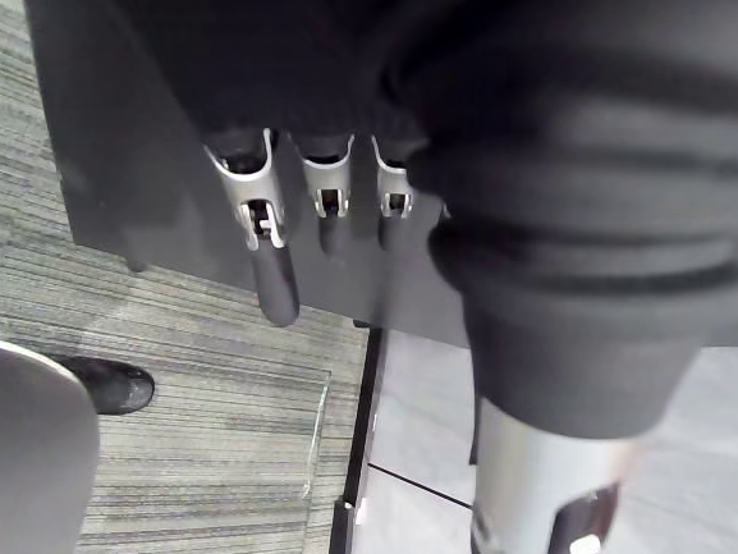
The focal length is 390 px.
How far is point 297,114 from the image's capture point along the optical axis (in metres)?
0.085

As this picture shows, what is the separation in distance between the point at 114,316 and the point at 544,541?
67.4 centimetres

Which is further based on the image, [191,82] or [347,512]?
[347,512]

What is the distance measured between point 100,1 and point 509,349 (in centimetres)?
13.4

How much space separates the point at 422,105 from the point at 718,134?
0.038 m

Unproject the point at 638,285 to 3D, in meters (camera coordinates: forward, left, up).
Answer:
(0.053, -0.038, -0.001)

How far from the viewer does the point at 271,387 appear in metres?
0.726

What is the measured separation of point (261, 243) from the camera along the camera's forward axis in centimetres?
13.3

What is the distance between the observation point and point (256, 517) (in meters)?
0.703

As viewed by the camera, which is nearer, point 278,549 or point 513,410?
point 513,410

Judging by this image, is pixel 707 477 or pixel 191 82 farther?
pixel 707 477

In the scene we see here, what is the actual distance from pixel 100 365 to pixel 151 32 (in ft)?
1.983

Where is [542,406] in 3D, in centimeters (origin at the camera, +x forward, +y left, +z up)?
(6.2, -2.9, -2.1)

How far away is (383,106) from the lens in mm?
74

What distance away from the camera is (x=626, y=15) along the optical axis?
41mm

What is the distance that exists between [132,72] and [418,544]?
71.7cm

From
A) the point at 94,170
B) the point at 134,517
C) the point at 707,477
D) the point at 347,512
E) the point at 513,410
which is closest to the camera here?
the point at 513,410

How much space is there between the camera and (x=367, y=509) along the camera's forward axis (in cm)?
75.4

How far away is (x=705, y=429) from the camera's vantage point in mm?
343

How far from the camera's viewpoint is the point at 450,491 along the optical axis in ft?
1.902

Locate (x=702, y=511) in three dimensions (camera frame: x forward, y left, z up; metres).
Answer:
(0.328, -0.304, -0.213)

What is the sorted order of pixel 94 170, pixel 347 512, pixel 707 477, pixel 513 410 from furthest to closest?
1. pixel 347 512
2. pixel 707 477
3. pixel 94 170
4. pixel 513 410
